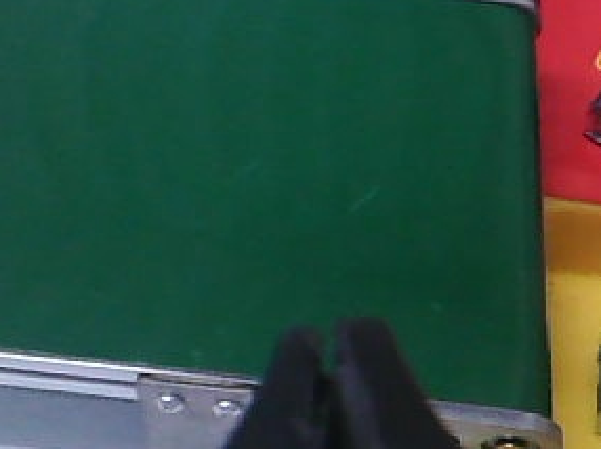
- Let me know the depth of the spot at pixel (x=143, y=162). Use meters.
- 0.314 m from the camera.
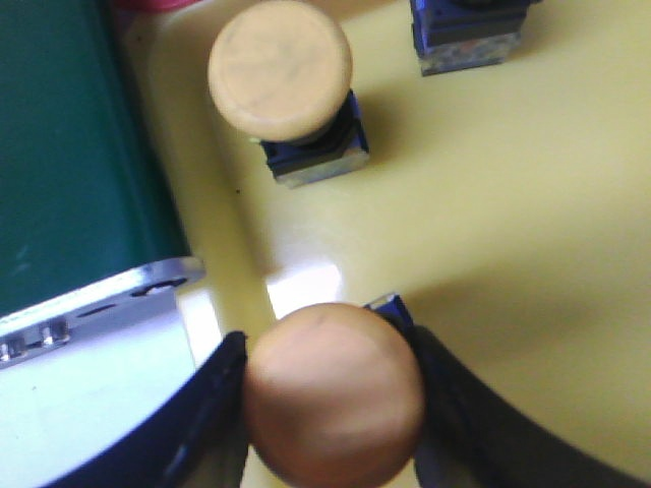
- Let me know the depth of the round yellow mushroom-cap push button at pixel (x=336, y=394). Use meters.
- 0.090 m from the camera.
